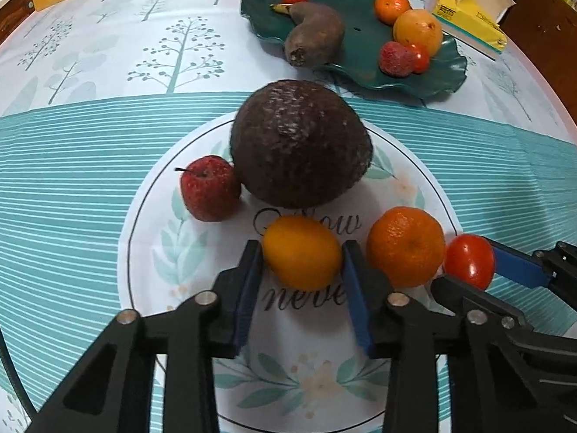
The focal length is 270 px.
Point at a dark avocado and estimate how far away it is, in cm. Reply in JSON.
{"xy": [299, 142], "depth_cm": 10.5}
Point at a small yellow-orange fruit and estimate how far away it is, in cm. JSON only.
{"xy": [301, 251], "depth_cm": 10.5}
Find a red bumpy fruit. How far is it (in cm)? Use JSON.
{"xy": [210, 188], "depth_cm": 11.6}
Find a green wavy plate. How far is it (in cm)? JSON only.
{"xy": [360, 19], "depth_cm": 26.3}
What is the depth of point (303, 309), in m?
0.118
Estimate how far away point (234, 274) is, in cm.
9.6
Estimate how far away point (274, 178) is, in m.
0.108
